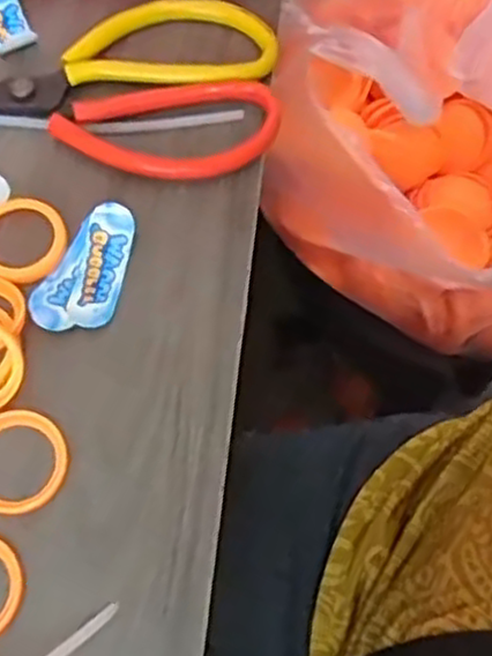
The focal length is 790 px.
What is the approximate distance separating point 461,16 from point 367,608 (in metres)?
0.475

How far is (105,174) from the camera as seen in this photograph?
318 millimetres

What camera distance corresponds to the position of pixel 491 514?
313 mm

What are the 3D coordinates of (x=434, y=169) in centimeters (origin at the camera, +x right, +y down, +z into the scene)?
(14.6, -12.3, 61.2)

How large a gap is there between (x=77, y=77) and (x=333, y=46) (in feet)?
0.693

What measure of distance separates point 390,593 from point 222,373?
0.394 ft

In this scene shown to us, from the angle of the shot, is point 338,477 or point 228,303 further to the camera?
point 338,477

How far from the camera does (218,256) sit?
30.6 centimetres

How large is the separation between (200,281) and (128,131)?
74 mm

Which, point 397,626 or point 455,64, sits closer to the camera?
point 397,626

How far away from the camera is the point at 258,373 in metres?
1.066

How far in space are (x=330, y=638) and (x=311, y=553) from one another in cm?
3.6

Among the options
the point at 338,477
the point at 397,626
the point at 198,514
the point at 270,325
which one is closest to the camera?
the point at 198,514

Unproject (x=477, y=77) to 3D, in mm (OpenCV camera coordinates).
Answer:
(175, -190, 598)

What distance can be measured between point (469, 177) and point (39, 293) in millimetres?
408

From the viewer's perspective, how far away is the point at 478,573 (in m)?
0.295

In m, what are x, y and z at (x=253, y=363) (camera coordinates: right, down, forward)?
(0.010, 0.047, 1.067)

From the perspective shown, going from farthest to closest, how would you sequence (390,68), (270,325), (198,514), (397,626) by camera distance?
1. (270,325)
2. (390,68)
3. (397,626)
4. (198,514)

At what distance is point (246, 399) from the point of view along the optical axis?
105.9 centimetres

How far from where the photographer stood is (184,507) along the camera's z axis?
0.272m

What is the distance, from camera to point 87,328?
0.287 meters

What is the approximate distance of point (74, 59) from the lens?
1.077 feet
